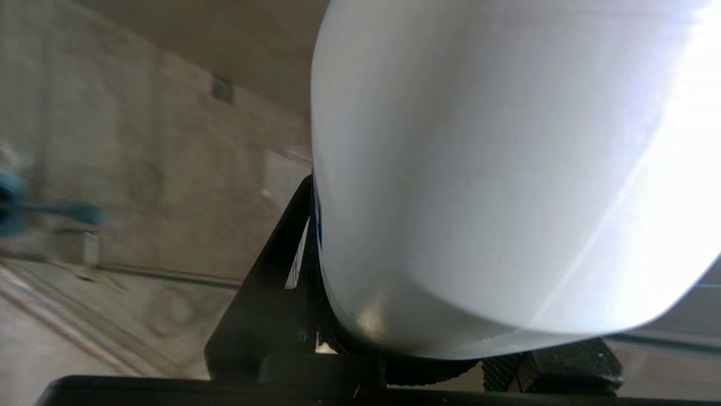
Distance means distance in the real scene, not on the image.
Question: What is the Euclidean distance between point (x=53, y=332) and point (x=26, y=328)? Roughly is fine.
Answer: 5 cm.

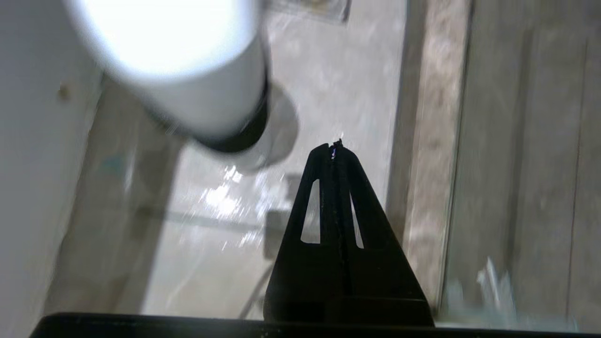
Question: What is the Euclidean distance between point (x=535, y=28) and point (x=221, y=256)? Roughly is fine.
Answer: 44 cm.

